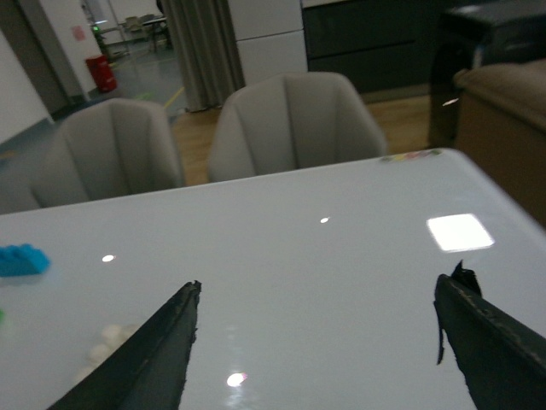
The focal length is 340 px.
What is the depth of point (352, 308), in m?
0.476
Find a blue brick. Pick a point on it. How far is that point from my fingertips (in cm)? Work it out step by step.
Where the fingertips would meet: at (300, 285), depth ≈ 10.0 cm
Blue brick: at (21, 258), depth ≈ 63.4 cm
Forward = object depth - fingertip depth = 63.4 - 10.0 = 53.4 cm
Right of the fingertips ≈ -48.2 cm
Down from the fingertips ≈ 7.0 cm
Distance = √(forward² + right² + down²) = √(53.4² + (-48.2)² + 7.0²) = 72.3 cm
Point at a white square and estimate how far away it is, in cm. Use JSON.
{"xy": [460, 232], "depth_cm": 56.6}
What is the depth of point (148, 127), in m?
0.944
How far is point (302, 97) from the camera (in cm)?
93.1
